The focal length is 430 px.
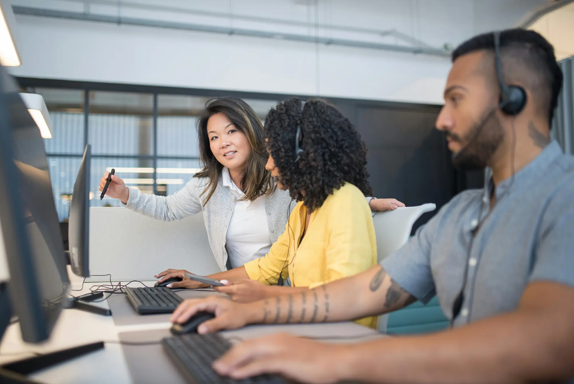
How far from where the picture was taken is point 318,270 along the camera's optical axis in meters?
1.22

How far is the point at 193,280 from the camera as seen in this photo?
4.47 feet

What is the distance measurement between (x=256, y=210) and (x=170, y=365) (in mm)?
1292

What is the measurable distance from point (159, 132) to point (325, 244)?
364 cm

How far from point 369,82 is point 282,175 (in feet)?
13.7

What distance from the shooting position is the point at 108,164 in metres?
4.30

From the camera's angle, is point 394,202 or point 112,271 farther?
point 112,271

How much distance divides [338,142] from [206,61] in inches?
144

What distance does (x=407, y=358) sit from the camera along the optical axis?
0.52m

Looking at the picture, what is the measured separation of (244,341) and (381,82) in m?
4.97

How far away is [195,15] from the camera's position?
4.58 meters

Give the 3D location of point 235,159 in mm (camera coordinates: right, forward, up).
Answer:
(-226, 1877, 141)

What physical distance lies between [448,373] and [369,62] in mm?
5086

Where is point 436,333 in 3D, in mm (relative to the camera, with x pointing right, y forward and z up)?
(190, 548, -180)

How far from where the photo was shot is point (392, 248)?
118cm

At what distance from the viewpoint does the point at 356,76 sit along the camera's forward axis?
5.14 m

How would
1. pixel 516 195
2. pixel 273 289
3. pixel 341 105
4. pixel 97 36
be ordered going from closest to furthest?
pixel 516 195 → pixel 273 289 → pixel 97 36 → pixel 341 105

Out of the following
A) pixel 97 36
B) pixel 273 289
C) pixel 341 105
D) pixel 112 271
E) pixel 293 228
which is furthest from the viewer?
pixel 341 105

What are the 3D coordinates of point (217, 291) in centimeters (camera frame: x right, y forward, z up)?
(-21, 128, -30)

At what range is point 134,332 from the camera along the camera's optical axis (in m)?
0.85

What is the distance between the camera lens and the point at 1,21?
115 centimetres

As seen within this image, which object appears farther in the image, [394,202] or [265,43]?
[265,43]

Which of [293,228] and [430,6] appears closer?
[293,228]
